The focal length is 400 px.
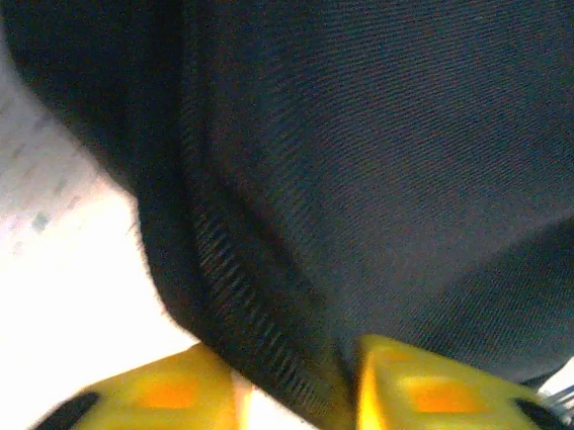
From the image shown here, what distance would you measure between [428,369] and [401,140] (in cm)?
8.2

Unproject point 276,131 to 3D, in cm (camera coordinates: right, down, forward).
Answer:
(-0.3, -2.1, 10.1)

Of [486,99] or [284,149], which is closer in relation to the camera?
[284,149]

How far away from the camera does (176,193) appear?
81 millimetres

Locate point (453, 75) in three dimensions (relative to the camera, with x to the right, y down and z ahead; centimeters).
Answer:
(5.9, -5.0, 13.7)

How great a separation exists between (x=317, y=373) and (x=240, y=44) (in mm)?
78

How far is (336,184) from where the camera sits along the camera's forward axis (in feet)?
0.39

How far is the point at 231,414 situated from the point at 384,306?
8.5 centimetres

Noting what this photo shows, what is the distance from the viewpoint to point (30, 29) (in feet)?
0.32

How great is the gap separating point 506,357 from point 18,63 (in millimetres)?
194

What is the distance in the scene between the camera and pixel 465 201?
151 mm

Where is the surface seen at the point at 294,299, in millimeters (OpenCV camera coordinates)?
(2, 18, 82)

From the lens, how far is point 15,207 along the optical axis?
0.11m

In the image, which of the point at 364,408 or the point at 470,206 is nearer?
the point at 364,408

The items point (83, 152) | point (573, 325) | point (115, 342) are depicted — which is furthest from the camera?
point (573, 325)

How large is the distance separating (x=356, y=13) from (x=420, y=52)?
1.12 inches

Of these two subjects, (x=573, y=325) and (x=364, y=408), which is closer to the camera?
(x=364, y=408)

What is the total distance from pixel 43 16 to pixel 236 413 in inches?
3.97

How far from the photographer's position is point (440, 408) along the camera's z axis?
0.234 ft

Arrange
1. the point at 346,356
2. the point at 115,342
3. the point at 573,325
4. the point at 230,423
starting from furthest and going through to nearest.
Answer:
1. the point at 573,325
2. the point at 115,342
3. the point at 346,356
4. the point at 230,423

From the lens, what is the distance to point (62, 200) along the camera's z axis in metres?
0.12

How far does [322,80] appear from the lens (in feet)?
0.37

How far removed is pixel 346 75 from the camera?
116 millimetres
